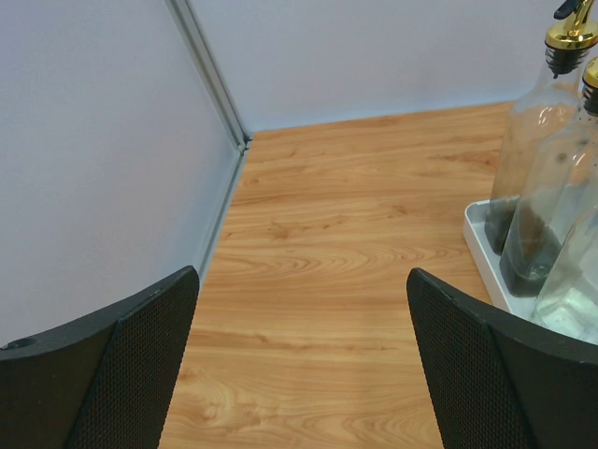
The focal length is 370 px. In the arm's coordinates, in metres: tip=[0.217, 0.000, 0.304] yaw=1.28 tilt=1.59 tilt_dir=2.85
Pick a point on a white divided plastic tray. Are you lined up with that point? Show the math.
White divided plastic tray: pixel (487, 261)
Going straight down, the gripper lands at: (375, 437)
Offset right in the image ≈ 0.151 m
Offset up in the image ≈ 0.162 m
Image right, in the arm's axes = (cos(yaw), sin(yaw)) = (cos(1.28), sin(1.28)) = (0.287, 0.958)
Image up, in the arm's axes = (-sin(yaw), cos(yaw)) = (-0.958, 0.287)
Move = offset right · image right + offset up · image up = 0.151 · (0.287, 0.958) + 0.162 · (-0.958, 0.287) = (-0.112, 0.191) m
Target = tip + move = (0.217, 0.000) + (-0.112, 0.191) = (0.105, 0.191) m
Length of the move = √((-0.112)² + 0.191²) = 0.221 m
Lined up (within 0.02 m)? 0.221 ≥ 0.02, so no
